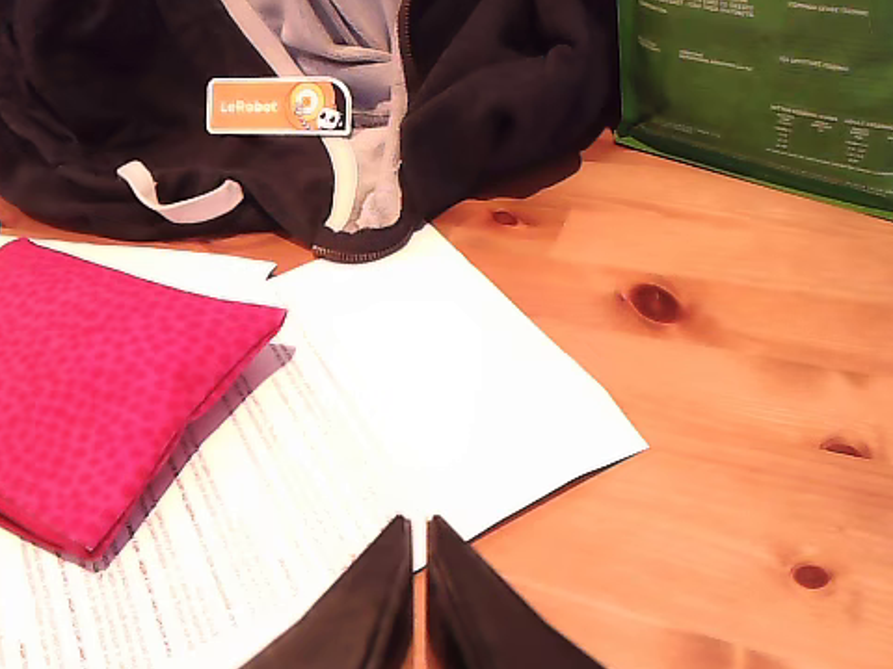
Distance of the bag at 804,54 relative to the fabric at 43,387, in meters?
It comes to 0.387 m.

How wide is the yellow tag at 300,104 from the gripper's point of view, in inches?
Approximately 1.4 in.

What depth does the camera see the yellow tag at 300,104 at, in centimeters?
It's about 54.0 cm away.

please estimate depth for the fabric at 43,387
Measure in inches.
It's about 15.0 in away.

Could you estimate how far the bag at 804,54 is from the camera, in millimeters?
It's roughly 402 mm from the lens.

